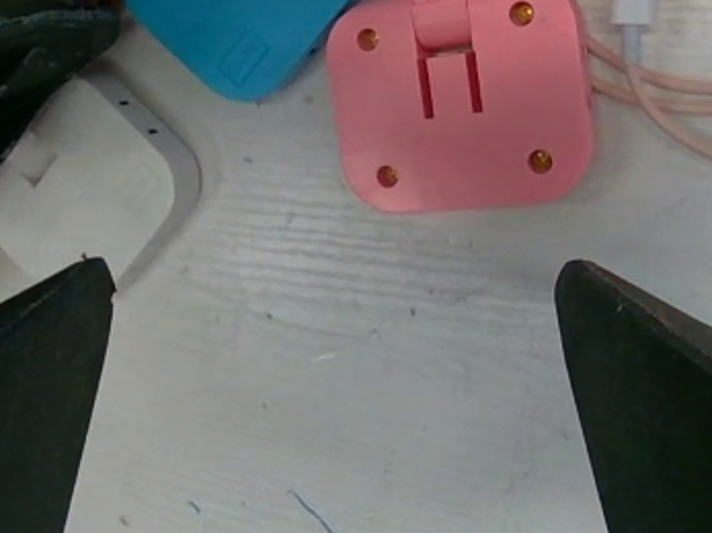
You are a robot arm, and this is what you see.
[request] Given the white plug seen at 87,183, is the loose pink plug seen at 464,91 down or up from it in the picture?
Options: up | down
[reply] up
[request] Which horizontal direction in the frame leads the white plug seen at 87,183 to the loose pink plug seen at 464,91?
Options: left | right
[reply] right
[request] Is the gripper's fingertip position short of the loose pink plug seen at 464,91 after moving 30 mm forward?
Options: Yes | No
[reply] Yes
